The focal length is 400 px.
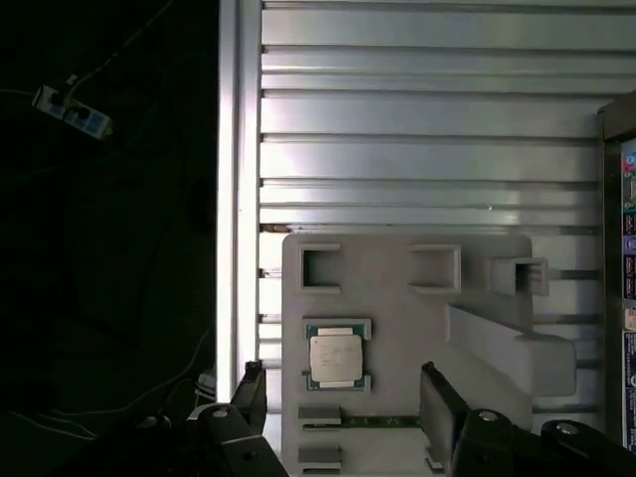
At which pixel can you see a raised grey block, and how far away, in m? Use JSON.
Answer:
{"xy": [502, 348], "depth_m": 0.231}

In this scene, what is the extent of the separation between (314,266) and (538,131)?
232mm

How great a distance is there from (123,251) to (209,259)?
10.06 inches

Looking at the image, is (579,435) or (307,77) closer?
(579,435)

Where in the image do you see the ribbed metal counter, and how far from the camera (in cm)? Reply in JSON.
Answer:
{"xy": [397, 99], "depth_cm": 34.8}

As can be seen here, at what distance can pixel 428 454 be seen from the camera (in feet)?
1.098

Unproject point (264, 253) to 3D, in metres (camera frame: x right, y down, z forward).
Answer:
(-0.045, 0.007, 0.347)

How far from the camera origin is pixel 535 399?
0.346m

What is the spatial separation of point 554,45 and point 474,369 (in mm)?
296

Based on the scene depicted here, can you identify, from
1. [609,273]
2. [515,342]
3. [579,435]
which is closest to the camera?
[579,435]

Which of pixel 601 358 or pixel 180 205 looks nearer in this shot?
pixel 601 358

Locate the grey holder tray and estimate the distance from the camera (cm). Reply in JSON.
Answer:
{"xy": [397, 288], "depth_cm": 33.9}

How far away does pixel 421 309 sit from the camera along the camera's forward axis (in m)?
0.339

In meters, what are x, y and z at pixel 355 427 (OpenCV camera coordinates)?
(0.032, 0.146, 0.315)

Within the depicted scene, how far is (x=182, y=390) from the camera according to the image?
1.164m

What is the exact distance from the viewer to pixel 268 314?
34.7 cm

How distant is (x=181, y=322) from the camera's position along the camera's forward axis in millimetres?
1163

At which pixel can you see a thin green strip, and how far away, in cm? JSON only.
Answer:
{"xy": [360, 422], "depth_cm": 32.4}

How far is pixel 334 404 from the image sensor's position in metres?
0.337

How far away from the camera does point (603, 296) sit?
0.329 m

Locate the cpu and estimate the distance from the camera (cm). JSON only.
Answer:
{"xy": [335, 359], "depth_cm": 32.4}

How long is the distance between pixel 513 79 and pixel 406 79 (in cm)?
9.5
